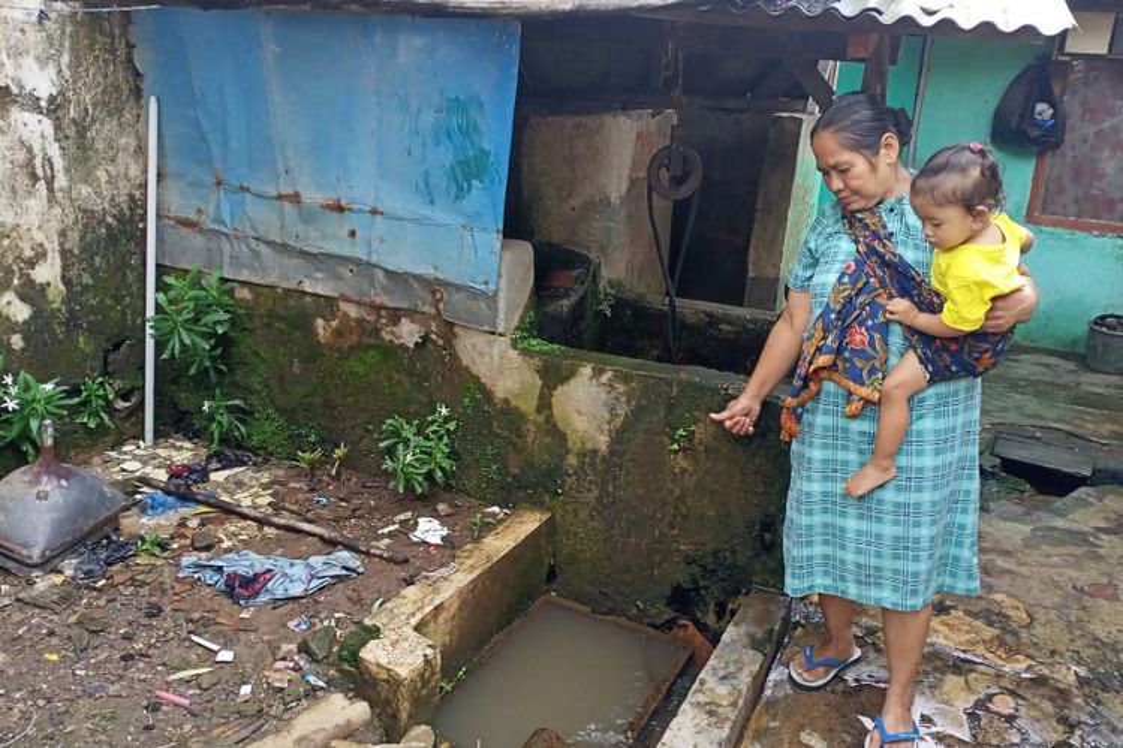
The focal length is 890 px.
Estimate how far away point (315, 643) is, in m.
3.56
